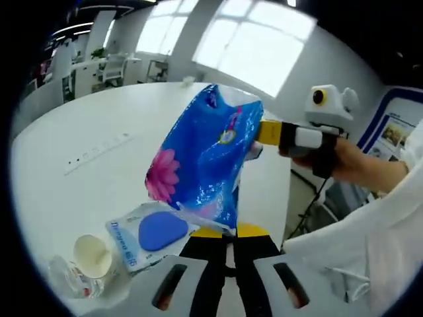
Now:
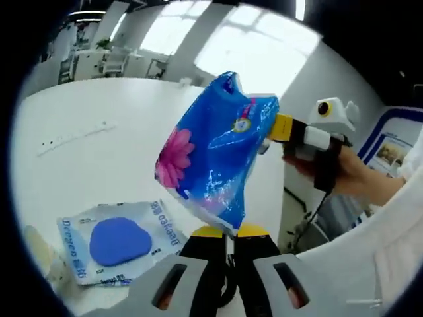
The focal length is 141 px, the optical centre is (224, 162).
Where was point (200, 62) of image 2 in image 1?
[199, 57]
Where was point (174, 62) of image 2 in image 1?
[172, 61]
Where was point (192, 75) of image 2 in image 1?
[194, 72]
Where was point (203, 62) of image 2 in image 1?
[202, 57]
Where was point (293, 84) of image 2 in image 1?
[292, 71]
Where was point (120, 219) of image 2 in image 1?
[161, 213]
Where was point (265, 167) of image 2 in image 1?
[271, 156]
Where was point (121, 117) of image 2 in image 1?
[138, 126]
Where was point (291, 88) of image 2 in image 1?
[291, 75]
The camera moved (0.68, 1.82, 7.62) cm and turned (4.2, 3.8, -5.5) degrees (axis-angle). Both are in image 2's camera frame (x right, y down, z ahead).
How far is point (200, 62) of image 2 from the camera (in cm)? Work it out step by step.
Same point in image 1: (199, 57)
Lens distortion: too large to triangulate
Estimated depth ≈ 212.1 cm
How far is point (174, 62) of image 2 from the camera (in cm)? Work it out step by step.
Same point in image 1: (172, 61)
Lens distortion: too large to triangulate
Estimated depth ≈ 101.4 cm
